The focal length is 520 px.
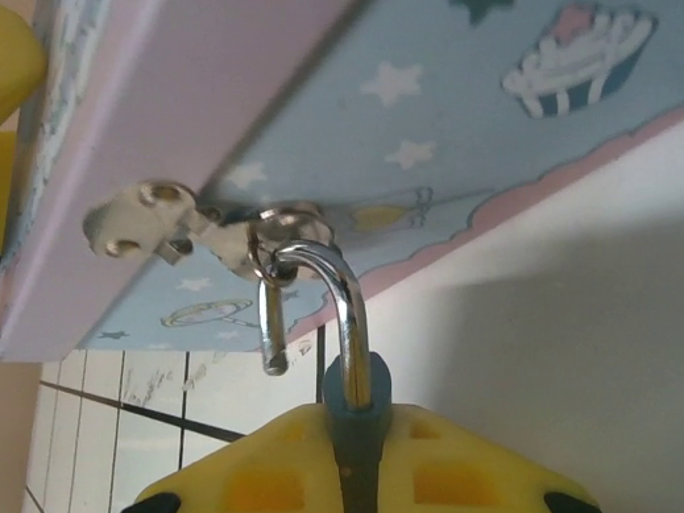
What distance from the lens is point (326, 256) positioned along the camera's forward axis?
3.04 inches

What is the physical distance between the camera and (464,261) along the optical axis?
108mm

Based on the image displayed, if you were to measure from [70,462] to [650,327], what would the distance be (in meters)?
0.41

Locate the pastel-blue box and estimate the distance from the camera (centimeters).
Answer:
[521, 42], 5.5 centimeters

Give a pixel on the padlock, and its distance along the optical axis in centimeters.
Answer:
(374, 388), 8.3 centimeters

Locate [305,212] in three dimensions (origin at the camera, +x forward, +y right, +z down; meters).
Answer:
(0.078, -0.005, -0.007)

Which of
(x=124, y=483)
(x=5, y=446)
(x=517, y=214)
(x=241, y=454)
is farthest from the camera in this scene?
(x=5, y=446)

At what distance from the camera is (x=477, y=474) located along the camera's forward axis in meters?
0.07

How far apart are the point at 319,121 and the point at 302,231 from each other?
0.080ft

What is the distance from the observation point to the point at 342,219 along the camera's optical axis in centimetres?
8.5

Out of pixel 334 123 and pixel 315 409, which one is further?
pixel 315 409

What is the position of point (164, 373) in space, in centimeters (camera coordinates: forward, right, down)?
(24.3, -8.2, 5.4)

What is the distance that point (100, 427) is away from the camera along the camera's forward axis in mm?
323

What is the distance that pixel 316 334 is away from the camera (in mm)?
147

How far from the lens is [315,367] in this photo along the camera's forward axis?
146 millimetres

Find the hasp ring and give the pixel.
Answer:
(273, 224)

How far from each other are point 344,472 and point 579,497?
0.03 metres

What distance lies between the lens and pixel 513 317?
97mm

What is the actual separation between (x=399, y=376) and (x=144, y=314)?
0.06 metres

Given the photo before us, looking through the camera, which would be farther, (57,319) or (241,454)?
(57,319)
